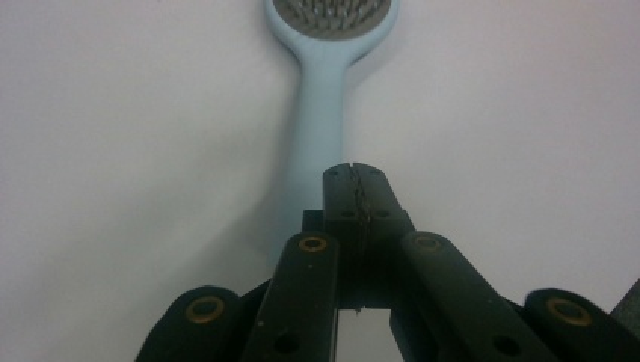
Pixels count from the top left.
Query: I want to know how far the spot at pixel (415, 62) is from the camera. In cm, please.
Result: 18 cm.
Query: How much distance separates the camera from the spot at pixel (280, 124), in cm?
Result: It's roughly 17 cm from the lens.
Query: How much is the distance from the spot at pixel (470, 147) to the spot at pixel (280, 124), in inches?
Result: I'd say 4 in.
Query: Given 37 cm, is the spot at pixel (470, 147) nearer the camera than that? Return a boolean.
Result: True
